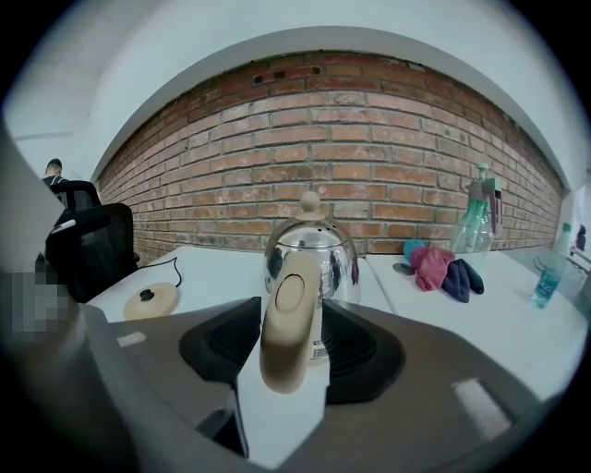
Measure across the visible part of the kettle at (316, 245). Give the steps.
Real span ≈ 9.8 cm
Endpoints: (268, 239), (355, 250)
Apparent span = √((355 - 268)² + (250 - 239)²) = 88 px
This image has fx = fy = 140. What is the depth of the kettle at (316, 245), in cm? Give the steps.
Depth = focal length · real span / apparent span = 140 · 9.8 / 88 = 15.6 cm
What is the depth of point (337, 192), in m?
0.41
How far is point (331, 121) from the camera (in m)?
0.35
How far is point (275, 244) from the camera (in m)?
0.16
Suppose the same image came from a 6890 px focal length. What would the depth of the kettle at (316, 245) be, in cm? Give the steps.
Depth = focal length · real span / apparent span = 6890 · 9.8 / 88 = 767.3 cm
